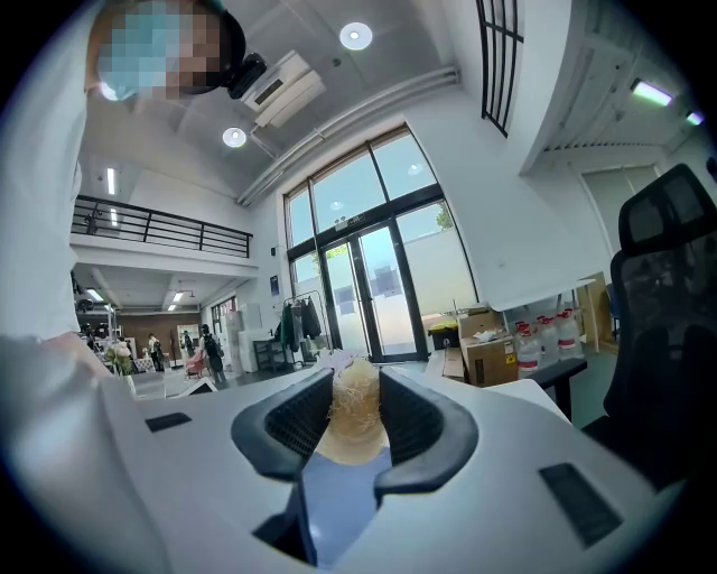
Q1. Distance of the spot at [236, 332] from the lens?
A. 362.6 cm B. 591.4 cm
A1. A. 362.6 cm

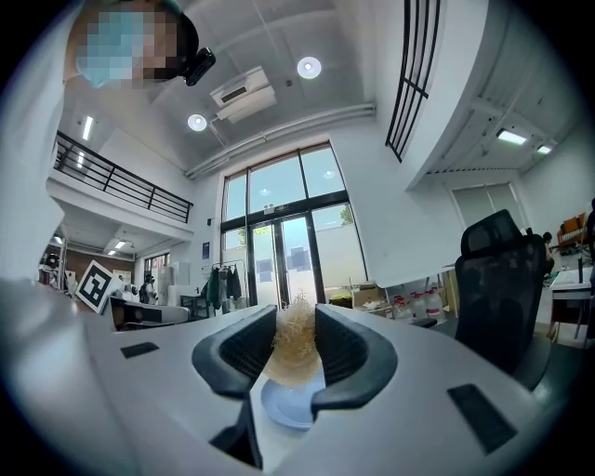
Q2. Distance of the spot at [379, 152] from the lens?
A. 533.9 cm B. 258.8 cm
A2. B. 258.8 cm

